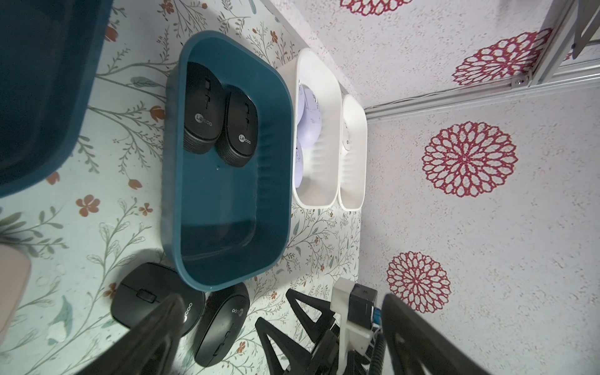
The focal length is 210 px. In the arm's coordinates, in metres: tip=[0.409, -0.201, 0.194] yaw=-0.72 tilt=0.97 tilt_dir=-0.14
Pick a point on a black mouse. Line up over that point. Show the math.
Black mouse: pixel (148, 284)
Where the gripper would land: (143, 239)
Gap right in the image ≈ 0.000 m
Gap up in the image ≈ -0.039 m
Image right, in the arm's axes = (cos(yaw), sin(yaw)) = (cos(-0.72), sin(-0.72)) = (0.752, -0.659)
Image up, in the arm's axes = (-sin(yaw), cos(yaw)) = (0.659, 0.752)
Move = gap right * image right + gap up * image up = 0.000 * (0.752, -0.659) + (-0.039) * (0.659, 0.752) = (-0.026, -0.029) m
Goal = tip + move = (0.409, -0.201) + (-0.026, -0.029) = (0.383, -0.230) m
Distance to move = sqrt((-0.026)^2 + (-0.029)^2) = 0.039 m
Lined up to begin with (within 0.02 m)? 0.039 >= 0.02, so no
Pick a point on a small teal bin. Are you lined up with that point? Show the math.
Small teal bin: pixel (226, 206)
Where the gripper would land: (143, 239)
Gap right in the image ≈ 0.097 m
Gap up in the image ≈ 0.026 m
Image right, in the arm's axes = (cos(yaw), sin(yaw)) = (cos(-0.72), sin(-0.72)) = (0.752, -0.659)
Image up, in the arm's axes = (-sin(yaw), cos(yaw)) = (0.659, 0.752)
Move = gap right * image right + gap up * image up = 0.097 * (0.752, -0.659) + 0.026 * (0.659, 0.752) = (0.090, -0.044) m
Goal = tip + move = (0.409, -0.201) + (0.090, -0.044) = (0.499, -0.245) m
Distance to move = sqrt(0.090^2 + (-0.044)^2) = 0.100 m
Lined up (within 0.02 m)? 0.100 >= 0.02, so no
